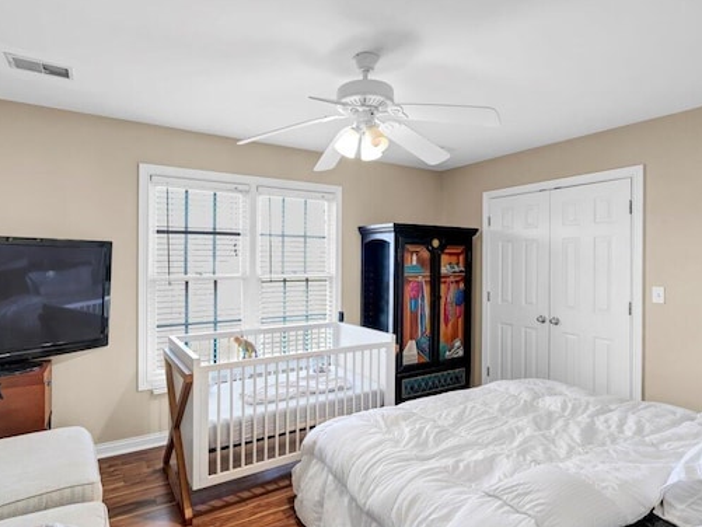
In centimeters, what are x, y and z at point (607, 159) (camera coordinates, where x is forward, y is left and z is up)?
(329, -195, 80)

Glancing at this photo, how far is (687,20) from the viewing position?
1.82 meters

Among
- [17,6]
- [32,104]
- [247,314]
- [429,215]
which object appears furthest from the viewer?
[429,215]

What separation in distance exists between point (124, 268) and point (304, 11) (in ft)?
7.13

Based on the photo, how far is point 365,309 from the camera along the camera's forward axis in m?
4.02

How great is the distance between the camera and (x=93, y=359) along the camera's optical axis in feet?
9.10

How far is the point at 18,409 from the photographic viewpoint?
2.18 meters

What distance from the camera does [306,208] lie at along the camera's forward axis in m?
3.76

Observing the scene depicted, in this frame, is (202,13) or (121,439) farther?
(121,439)

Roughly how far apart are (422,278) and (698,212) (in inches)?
76.3

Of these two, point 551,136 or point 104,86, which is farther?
point 551,136

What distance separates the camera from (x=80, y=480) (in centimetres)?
161

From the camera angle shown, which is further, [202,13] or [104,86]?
[104,86]

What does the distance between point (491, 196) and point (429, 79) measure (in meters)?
2.05

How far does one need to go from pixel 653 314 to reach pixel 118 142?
4.02 meters

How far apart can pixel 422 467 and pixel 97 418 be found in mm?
2414

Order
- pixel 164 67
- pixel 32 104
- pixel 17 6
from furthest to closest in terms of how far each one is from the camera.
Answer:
1. pixel 32 104
2. pixel 164 67
3. pixel 17 6

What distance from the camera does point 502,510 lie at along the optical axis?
125 cm

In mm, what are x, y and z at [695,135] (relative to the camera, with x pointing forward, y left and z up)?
(2860, -2257, 841)

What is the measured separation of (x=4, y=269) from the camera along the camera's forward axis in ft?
7.42

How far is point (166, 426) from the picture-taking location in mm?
3072

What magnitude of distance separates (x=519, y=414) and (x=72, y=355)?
9.27 feet

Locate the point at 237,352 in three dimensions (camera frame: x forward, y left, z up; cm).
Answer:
(315, 89, -69)
